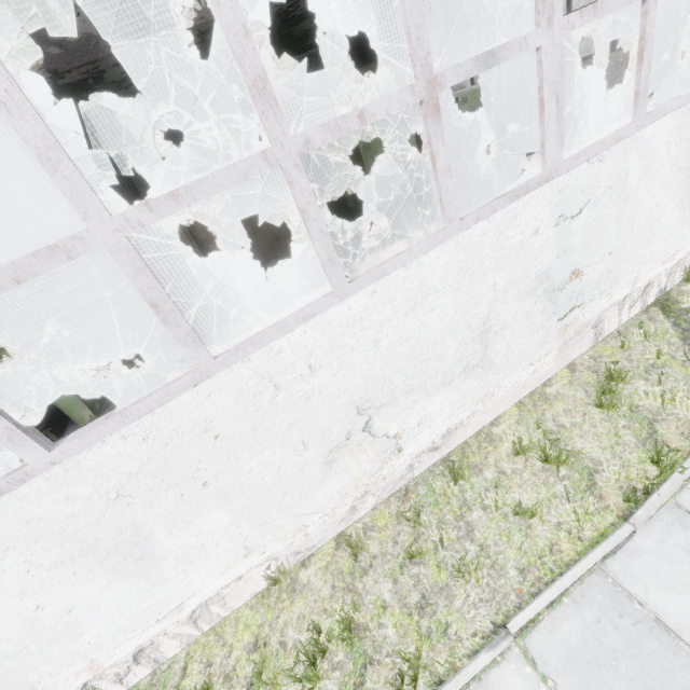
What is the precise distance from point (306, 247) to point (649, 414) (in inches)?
312

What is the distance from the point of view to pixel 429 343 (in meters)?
3.71

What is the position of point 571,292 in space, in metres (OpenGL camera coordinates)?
(2.94, 0.68, -4.46)

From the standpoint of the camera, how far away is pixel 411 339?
3578 millimetres

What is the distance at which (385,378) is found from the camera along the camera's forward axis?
11.9 ft

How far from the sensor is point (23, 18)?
568cm

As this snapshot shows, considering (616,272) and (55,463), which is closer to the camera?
(55,463)

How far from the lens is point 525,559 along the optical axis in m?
3.38

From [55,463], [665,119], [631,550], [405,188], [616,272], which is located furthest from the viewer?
[405,188]

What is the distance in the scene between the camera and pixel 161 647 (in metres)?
3.68

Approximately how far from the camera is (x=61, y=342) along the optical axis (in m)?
10.6

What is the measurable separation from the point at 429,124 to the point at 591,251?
2885 mm

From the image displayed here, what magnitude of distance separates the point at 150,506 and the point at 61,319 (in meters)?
11.3

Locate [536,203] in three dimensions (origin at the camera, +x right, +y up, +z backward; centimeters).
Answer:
(201, 149, -362)

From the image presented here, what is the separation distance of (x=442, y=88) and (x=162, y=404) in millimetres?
3378

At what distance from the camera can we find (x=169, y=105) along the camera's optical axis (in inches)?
632

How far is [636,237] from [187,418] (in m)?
5.88

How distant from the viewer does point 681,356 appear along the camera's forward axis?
4523 millimetres

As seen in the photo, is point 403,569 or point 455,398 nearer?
point 403,569

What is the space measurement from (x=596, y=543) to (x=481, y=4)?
16.6m

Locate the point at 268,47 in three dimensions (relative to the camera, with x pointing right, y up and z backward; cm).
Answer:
(-304, 1189, -1381)

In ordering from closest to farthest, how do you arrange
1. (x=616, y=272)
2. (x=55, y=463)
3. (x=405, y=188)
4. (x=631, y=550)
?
(x=55, y=463), (x=631, y=550), (x=616, y=272), (x=405, y=188)
